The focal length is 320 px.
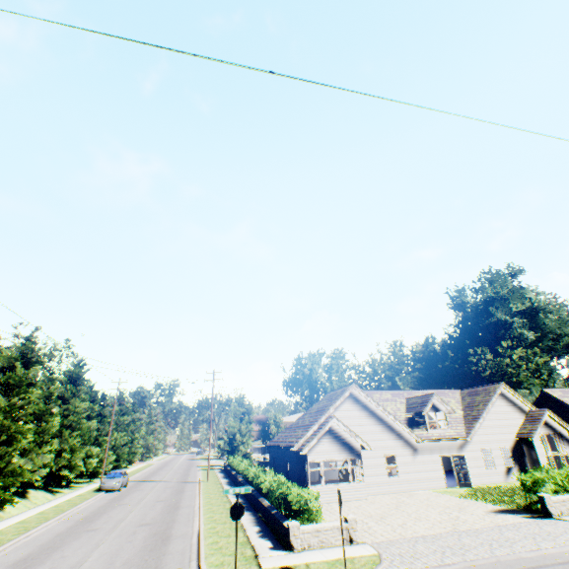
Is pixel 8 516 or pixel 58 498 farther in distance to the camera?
pixel 58 498

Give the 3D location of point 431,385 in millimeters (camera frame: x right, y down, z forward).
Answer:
(31435, 21609, 67147)

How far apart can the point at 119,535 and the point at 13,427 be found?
11.9 metres

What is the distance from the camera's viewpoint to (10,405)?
22192mm

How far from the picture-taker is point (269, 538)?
14.0 meters

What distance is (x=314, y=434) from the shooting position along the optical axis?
22745mm

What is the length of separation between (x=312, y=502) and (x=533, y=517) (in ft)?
37.8

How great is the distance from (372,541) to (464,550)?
11.5 feet

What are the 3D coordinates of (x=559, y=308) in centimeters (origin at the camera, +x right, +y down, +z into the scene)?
(6380, 565, 7251)

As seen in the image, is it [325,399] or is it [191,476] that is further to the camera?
[191,476]

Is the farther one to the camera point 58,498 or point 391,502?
point 58,498

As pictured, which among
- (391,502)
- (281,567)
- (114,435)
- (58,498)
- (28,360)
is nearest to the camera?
(281,567)

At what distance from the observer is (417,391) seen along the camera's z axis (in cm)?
3272

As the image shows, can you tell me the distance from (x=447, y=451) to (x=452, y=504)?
7360 millimetres

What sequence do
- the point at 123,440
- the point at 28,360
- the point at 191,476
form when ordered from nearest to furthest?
1. the point at 28,360
2. the point at 191,476
3. the point at 123,440

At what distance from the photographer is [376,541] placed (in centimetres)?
1326

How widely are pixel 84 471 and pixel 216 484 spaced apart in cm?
1599

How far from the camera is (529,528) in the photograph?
45.6 ft

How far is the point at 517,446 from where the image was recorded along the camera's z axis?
27.4 metres

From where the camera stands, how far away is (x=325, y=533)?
1289cm

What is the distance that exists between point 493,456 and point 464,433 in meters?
2.86

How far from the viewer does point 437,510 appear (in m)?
17.9

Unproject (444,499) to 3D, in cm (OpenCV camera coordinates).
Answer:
(1045, 1407, 2056)
